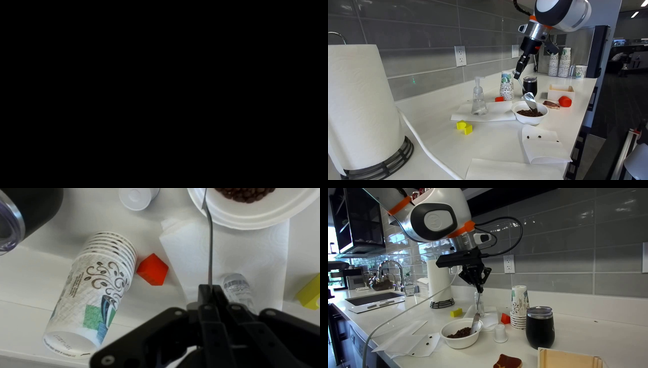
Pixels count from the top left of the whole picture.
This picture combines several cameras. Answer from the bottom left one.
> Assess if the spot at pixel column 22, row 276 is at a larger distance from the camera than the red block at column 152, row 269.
yes
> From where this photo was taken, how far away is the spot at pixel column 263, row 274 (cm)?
35.6 cm
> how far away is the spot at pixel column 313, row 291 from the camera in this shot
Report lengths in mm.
356 mm
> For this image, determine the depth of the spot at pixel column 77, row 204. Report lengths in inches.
12.2 in
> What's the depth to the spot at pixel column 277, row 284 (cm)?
36.7 cm
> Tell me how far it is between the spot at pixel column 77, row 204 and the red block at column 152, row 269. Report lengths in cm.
14.6 cm
